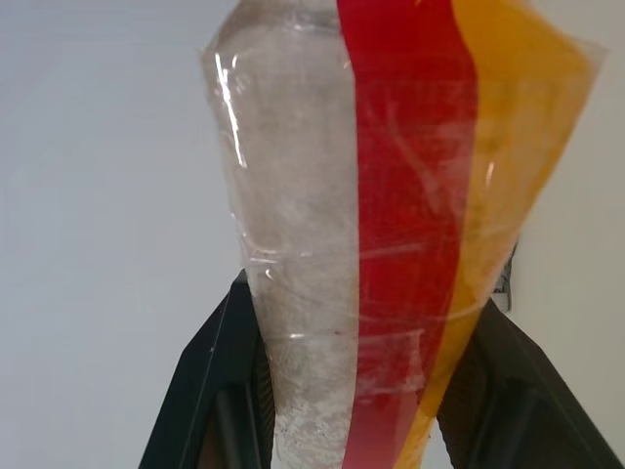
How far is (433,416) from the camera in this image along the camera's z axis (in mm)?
74

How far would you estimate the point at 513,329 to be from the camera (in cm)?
6.7

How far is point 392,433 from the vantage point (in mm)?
74

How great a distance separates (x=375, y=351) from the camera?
2.53 inches

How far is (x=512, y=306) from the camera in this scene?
1.412ft

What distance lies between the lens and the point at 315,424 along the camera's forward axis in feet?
0.245

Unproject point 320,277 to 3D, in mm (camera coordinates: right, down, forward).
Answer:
(1, 7, 62)

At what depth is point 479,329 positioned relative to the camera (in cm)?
6.5

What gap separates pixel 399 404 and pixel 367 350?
0.014 m

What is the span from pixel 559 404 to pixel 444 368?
18 mm

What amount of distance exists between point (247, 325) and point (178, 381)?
1.4 cm

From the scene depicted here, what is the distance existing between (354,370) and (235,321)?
2.2cm

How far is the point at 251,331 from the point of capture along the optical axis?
0.216ft

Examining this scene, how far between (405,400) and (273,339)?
0.086 ft

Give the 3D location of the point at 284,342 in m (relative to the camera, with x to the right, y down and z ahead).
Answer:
(-0.005, 0.018, 0.067)

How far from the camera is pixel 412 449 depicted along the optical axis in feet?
0.255

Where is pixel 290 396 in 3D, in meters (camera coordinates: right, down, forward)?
(-0.004, 0.030, 0.072)
